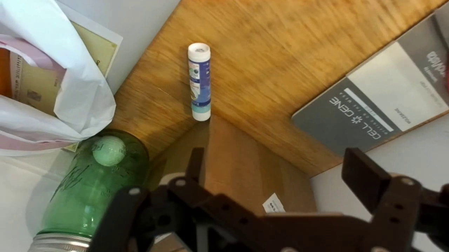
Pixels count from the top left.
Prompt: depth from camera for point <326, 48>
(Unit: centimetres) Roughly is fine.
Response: I'd estimate 27 centimetres.

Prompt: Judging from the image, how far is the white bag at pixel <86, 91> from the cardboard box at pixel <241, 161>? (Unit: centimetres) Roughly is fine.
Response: Roughly 19 centimetres in a straight line.

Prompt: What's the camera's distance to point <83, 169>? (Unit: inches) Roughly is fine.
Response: 12 inches from the camera.

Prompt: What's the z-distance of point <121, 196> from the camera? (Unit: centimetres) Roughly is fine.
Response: 11 centimetres or so.

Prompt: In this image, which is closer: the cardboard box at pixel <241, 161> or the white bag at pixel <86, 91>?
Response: The white bag is nearer.

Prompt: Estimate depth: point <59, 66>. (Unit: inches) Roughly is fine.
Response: I'd estimate 9 inches.

